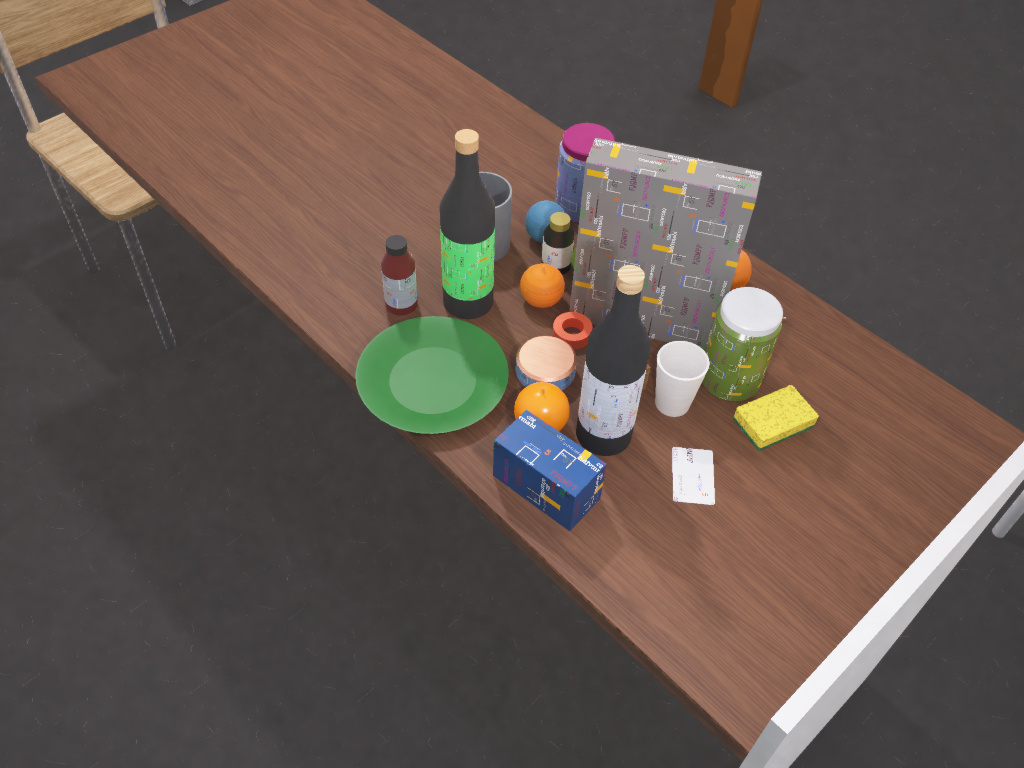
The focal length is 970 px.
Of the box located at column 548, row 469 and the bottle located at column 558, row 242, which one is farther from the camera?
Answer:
the bottle
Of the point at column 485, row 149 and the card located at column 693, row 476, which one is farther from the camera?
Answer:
the point at column 485, row 149
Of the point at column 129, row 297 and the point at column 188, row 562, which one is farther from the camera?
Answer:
the point at column 129, row 297
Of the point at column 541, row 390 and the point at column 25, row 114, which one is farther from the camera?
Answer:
the point at column 25, row 114
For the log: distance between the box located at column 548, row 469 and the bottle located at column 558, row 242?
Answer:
roughly 0.42 m
